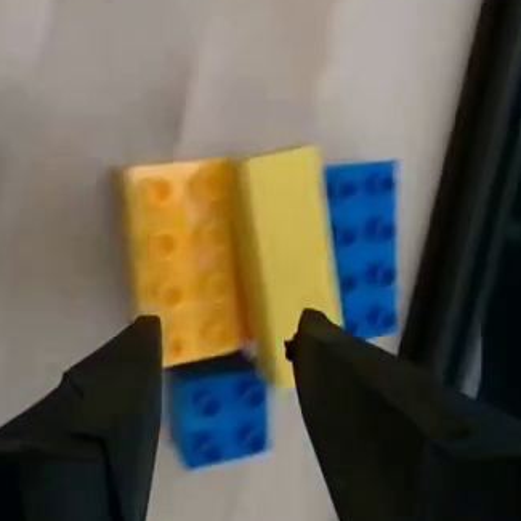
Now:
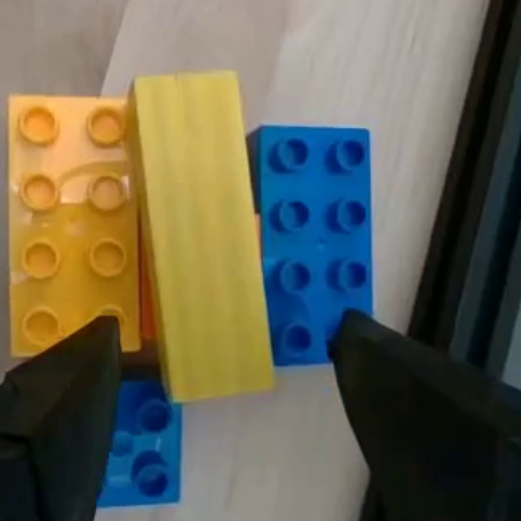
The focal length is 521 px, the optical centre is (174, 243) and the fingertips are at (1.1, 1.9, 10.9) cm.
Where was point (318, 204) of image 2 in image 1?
[360, 224]
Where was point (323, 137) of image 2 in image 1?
[363, 171]
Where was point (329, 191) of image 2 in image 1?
[368, 213]
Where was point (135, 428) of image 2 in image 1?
[241, 405]
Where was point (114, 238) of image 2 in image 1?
[217, 272]
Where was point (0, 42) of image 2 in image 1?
[95, 103]
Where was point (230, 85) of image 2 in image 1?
[311, 162]
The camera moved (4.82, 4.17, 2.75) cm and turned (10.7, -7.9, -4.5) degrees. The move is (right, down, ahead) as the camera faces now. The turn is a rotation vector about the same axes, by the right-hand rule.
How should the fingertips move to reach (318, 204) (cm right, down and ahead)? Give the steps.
In image 1: (360, 224)
Lens distortion: small
With the camera's turn undone = (360, 224) rotated by (-10.7, 7.9, 4.5) degrees = (446, 343)
Disparity in y = 343 - 204 = 139 px
Pixels from centre = 343 - 243 = 100 px
Depth = (focal length · move down - pixels from centre · move ahead) / disparity = (521 · 4.17 - 100 · 2.75) / 139 = (2172.57 - 275) / 139 = 1897.57 / 139 = 13.7 cm
Right of the camera = (x - centre x) · depth / focal length = (318 - 174) · 13.7 / 521 = 3.8 cm
Down from the camera = (y - centre y) · depth / focal length = (204 - 243) · 13.7 / 521 = -1.0 cm
Offset = (right, down, depth) - fingertips = (3.8, -1.0, 13.7) - (1.1, 1.9, 10.9) = (2.7, -2.9, 2.8) cm
Between the fingers? no
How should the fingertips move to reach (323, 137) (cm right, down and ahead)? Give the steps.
In image 1: (363, 171)
Lens distortion: small
With the camera's turn undone = (363, 171) rotated by (-10.7, 7.9, 4.5) degrees = (449, 286)
Disparity in y = 286 - 137 = 149 px
Pixels from centre = 286 - 243 = 43 px
Depth = (focal length · move down - pixels from centre · move ahead) / disparity = (521 · 4.17 - 43 · 2.75) / 149 = (2172.57 - 118.25) / 149 = 2054.32 / 149 = 13.8 cm
Right of the camera = (x - centre x) · depth / focal length = (323 - 174) · 13.8 / 521 = 3.9 cm
Down from the camera = (y - centre y) · depth / focal length = (137 - 243) · 13.8 / 521 = -2.8 cm
Offset = (right, down, depth) - fingertips = (3.9, -2.8, 13.8) - (1.1, 1.9, 10.9) = (2.8, -4.7, 2.9) cm
Between the fingers? no
